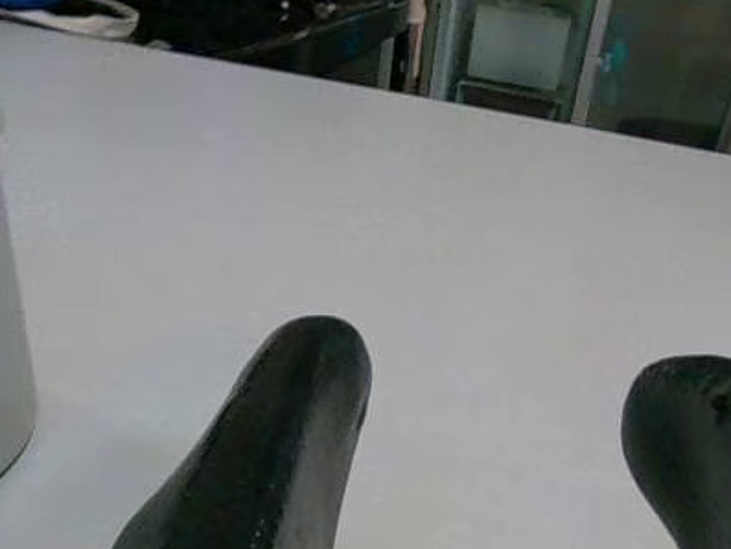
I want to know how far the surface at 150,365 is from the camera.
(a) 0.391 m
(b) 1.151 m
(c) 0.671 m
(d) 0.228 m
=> d
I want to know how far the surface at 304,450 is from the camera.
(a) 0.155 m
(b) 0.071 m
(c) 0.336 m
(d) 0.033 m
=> b
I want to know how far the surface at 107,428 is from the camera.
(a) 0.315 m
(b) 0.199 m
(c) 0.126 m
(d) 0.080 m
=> b
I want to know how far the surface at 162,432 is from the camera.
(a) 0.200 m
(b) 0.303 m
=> a
